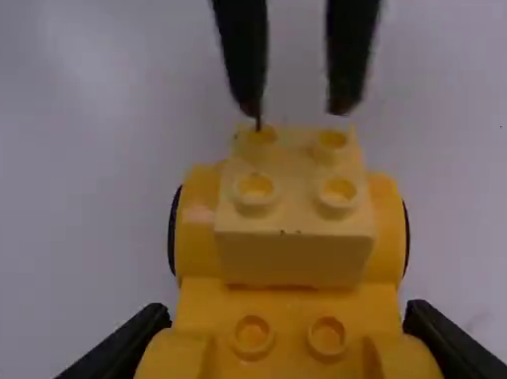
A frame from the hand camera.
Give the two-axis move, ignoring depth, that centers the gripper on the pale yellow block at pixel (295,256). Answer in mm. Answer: right by 1 / up by 23
